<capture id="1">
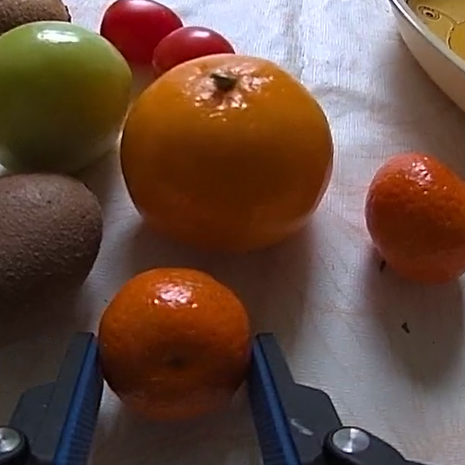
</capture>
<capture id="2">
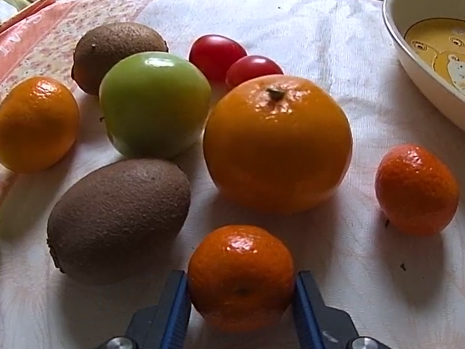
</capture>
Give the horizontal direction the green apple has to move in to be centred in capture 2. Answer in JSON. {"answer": "right"}
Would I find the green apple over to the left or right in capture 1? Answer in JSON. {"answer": "left"}
